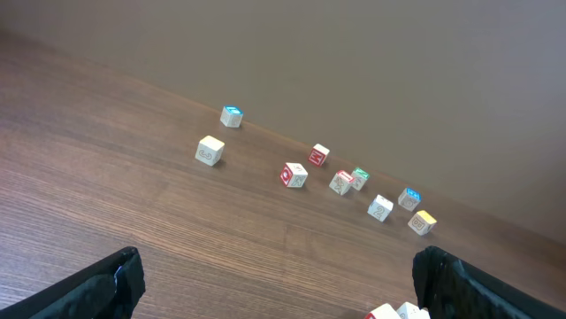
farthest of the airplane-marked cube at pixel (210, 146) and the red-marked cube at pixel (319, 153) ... red-marked cube
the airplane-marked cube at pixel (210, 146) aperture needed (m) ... 0.033
